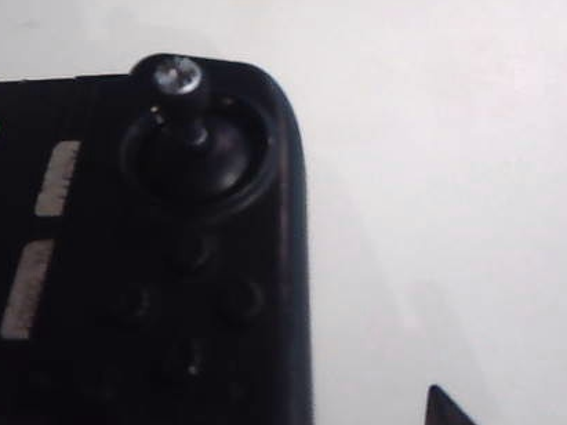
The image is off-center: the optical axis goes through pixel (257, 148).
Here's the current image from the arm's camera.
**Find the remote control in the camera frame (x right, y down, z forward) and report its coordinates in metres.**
(-0.033, 0.019, 0.114)

